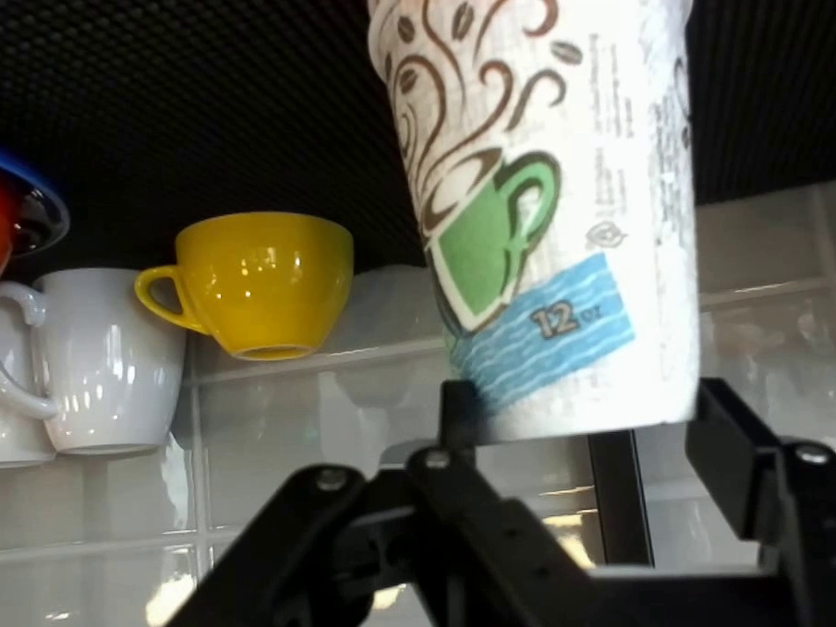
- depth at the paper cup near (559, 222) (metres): 0.141
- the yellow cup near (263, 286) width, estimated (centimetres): 7.5
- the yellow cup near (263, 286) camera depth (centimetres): 33.4
